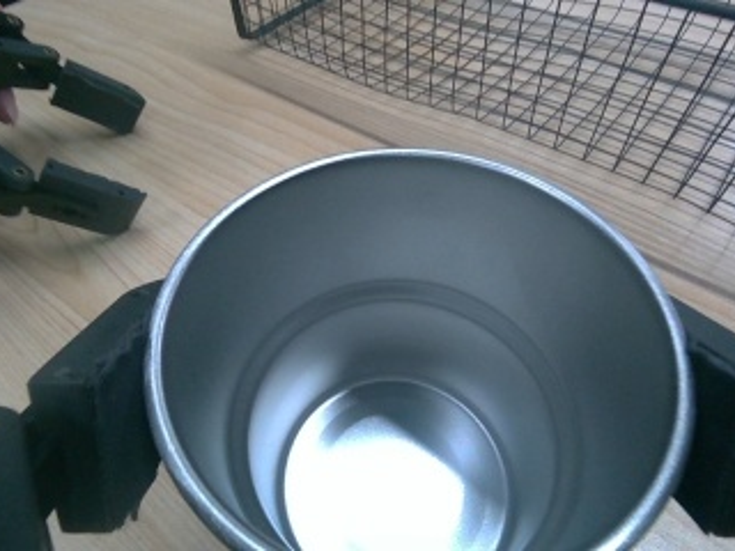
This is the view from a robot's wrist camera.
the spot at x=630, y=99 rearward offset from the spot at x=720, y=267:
66 mm.
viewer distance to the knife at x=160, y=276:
No knife visible.
